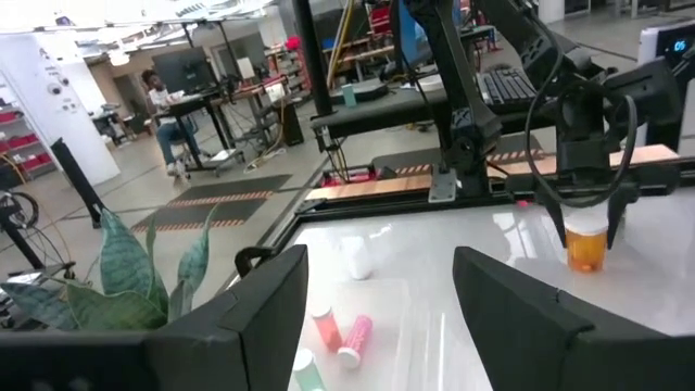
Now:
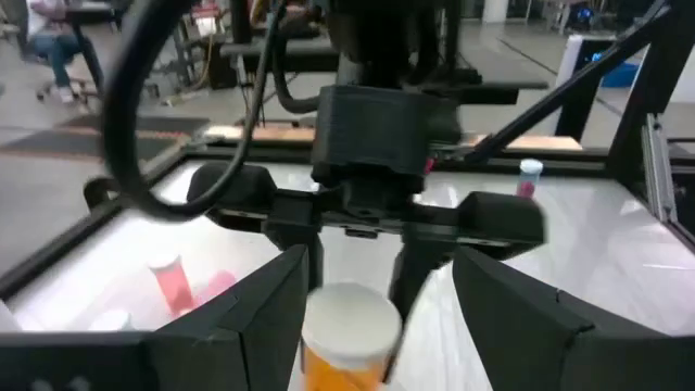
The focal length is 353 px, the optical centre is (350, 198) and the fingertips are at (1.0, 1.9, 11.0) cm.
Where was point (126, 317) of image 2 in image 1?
[312, 356]
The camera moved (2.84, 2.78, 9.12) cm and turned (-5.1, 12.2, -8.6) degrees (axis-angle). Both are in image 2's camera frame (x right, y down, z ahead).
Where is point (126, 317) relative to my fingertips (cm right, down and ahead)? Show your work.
Same point in image 1: (312, 356)
Lens distortion: small
With the camera's turn undone = (312, 356) rotated by (5.1, -12.2, 8.6) degrees = (214, 314)
Parallax in x = 214 − 126 = 88 px
Pixels from centre = 214 − 350 = -136 px
Depth = (focal length × move right − pixels from centre × move ahead) ÷ parallax = (353 × 2.84 − (-136) × 9.12) ÷ 88 = (1002.52 − (-1240.32)) ÷ 88 = 2242.84 ÷ 88 = 25.5 cm
Right of the camera ≈ -16.4 cm
Down from the camera ≈ 8.7 cm
Offset = (right, down, depth) − fingertips = (-16.4, 8.7, 25.5) − (1.0, 1.9, 11.0) = (-17.4, 6.8, 14.5) cm
Between the fingers? no
